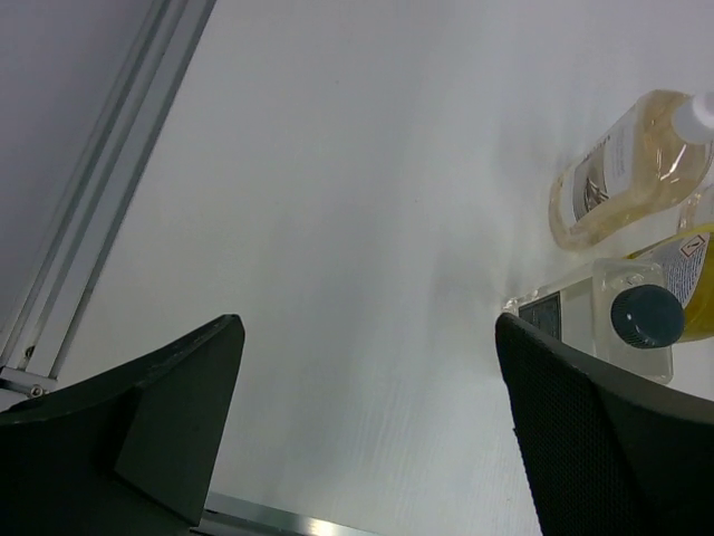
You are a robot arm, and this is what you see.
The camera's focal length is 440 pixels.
Determine whether the yellow bottle located at (685, 254) is positioned to the right of the gripper in the frame. (yes/no)
Answer: Yes
Estimate the straight-line distance from the gripper tips to the dark cap. (in millimeters) Roughly is fine. Tell me briefly.
Answer: Around 177 mm, I'd say.
For this image, determine the depth of the yellow bottle located at (685, 254). (in millimeters) Roughly is fine. Tell me briefly.
Answer: Roughly 332 mm from the viewpoint.
gripper pushed 230 mm where it points... still short of the white-capped amber bottle located at (650, 161)? (yes/no)
Answer: No
